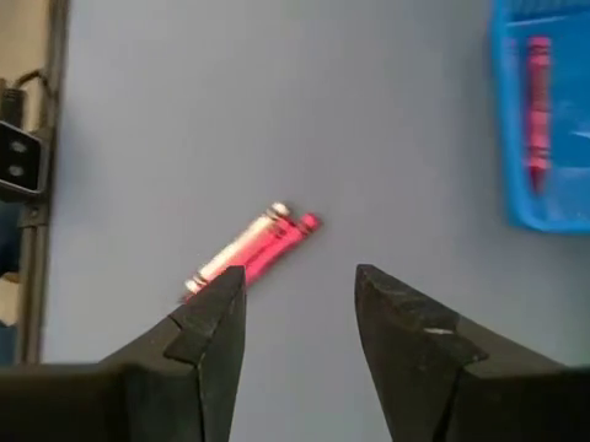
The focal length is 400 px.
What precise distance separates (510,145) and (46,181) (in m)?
0.29

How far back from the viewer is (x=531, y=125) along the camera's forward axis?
0.22m

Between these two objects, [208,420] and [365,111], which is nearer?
[208,420]

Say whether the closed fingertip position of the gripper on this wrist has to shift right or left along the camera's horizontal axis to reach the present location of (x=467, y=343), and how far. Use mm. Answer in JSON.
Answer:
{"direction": "right", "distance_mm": 26}

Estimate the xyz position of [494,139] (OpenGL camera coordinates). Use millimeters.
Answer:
(112, 46, -232)

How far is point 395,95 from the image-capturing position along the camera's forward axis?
0.25 meters

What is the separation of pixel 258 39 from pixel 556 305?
242mm

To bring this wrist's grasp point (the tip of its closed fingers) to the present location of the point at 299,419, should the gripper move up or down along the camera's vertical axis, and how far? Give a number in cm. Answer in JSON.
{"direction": "down", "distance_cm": 9.0}

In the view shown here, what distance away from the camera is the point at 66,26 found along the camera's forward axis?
327mm

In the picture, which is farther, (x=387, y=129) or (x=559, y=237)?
(x=387, y=129)

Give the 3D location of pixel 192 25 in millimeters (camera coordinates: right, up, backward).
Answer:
(-78, 149, -297)

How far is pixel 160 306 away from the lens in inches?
9.82

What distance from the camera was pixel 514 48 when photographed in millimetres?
239

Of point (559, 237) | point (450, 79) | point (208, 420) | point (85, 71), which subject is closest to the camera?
point (208, 420)

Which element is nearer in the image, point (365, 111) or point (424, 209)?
point (424, 209)

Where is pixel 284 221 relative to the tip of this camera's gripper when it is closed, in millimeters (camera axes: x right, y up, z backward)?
(-8, 18, -128)

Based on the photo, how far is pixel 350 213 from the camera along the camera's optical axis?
23.9 cm

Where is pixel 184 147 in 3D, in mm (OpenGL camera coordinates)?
(-77, 51, -273)

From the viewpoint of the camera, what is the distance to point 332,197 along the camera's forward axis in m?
0.24

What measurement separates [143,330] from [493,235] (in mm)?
214

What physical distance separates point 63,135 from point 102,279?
124mm

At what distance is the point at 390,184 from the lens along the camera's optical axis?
9.38 inches

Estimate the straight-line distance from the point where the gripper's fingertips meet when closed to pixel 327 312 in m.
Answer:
0.12

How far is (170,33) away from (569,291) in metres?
0.31

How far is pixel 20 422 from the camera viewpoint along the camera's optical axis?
0.110 feet

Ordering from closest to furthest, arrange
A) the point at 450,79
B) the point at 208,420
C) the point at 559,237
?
the point at 208,420, the point at 559,237, the point at 450,79

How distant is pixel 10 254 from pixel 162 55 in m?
0.52
